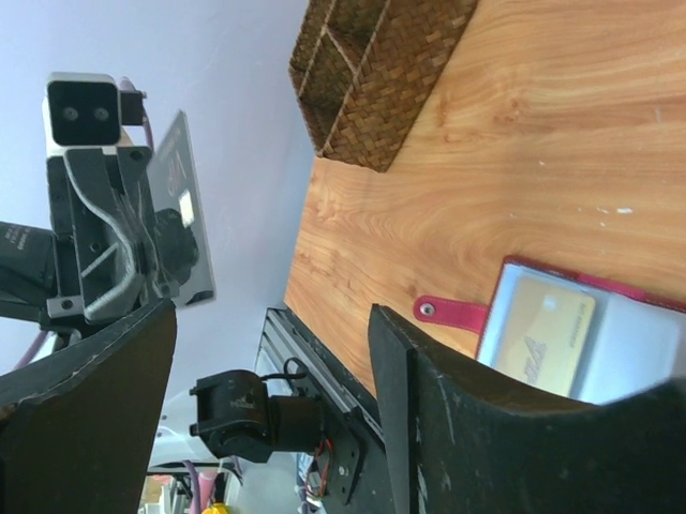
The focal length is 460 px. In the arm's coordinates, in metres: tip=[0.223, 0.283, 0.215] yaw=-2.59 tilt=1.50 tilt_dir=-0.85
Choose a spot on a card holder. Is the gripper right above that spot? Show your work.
Card holder: at (649, 339)
Where the gripper would land: (662, 364)
Gap right in the image: about -0.002 m
Gap up in the image: about 0.012 m
Image right, in the arm's axes = (cos(yaw), sin(yaw)) = (cos(-2.59), sin(-2.59)) = (-0.852, -0.524)
Image up, in the arm's axes = (-sin(yaw), cos(yaw)) = (0.524, -0.852)
Move = gap right * image right + gap up * image up = -0.002 * (-0.852, -0.524) + 0.012 * (0.524, -0.852) = (0.008, -0.009) m
Goal = tip + move = (0.223, 0.283) + (0.008, -0.009) = (0.231, 0.274) m
Distance to move = sqrt(0.008^2 + (-0.009)^2) = 0.012 m
Lined up (within 0.02 m)? 0.012 < 0.02, so yes
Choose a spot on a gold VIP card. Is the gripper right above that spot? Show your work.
Gold VIP card: at (550, 313)
Where the gripper would land: (662, 364)
Gap right in the image: about -0.050 m
Gap up in the image: about 0.044 m
Image right, in the arm's axes = (cos(yaw), sin(yaw)) = (cos(-2.59), sin(-2.59)) = (-0.852, -0.524)
Image up, in the arm's axes = (-sin(yaw), cos(yaw)) = (0.524, -0.852)
Move = gap right * image right + gap up * image up = -0.050 * (-0.852, -0.524) + 0.044 * (0.524, -0.852) = (0.066, -0.011) m
Goal = tip + move = (0.223, 0.283) + (0.066, -0.011) = (0.289, 0.272) m
Distance to move = sqrt(0.066^2 + (-0.011)^2) = 0.067 m
Lined up (within 0.02 m)? 0.067 >= 0.02, so no
